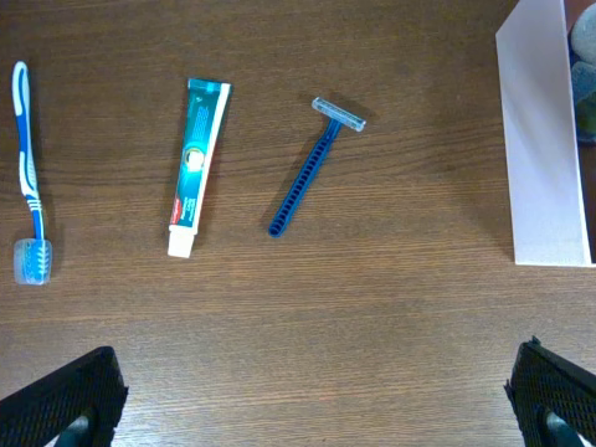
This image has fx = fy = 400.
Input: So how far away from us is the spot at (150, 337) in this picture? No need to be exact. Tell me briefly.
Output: The z-distance from the camera to the spot at (150, 337) is 13 in.
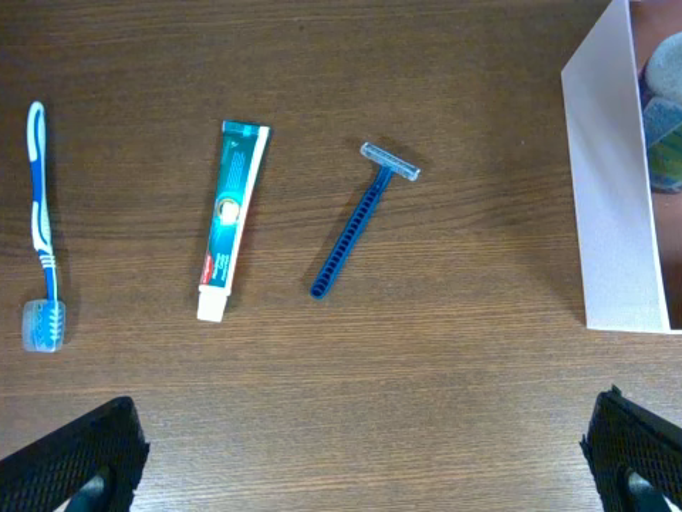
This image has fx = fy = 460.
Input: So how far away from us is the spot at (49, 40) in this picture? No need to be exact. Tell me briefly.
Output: The z-distance from the camera to the spot at (49, 40) is 15 in.
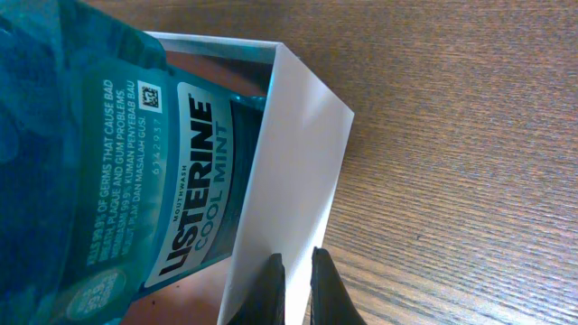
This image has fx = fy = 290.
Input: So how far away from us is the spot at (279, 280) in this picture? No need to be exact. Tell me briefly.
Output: The z-distance from the camera to the spot at (279, 280) is 3 in.
